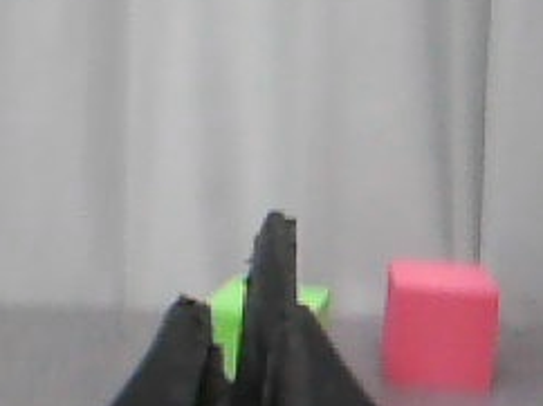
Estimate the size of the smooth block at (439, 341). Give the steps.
Actual size ≈ 7.7 cm
Opposite edges: (437, 386), (444, 263)
Size in pixels = sqrt((444 - 437)^2 + (386 - 263)^2) = 123 px
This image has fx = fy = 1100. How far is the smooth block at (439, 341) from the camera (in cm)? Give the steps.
Depth = focal length * actual size / size in pixels = 1100 * 7.7 / 123 = 68.9 cm
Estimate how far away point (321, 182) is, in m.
0.790
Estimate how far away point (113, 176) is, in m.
0.783
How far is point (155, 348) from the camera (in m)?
0.106
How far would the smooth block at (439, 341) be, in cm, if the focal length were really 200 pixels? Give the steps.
Depth = focal length * actual size / size in pixels = 200 * 7.7 / 123 = 12.5 cm
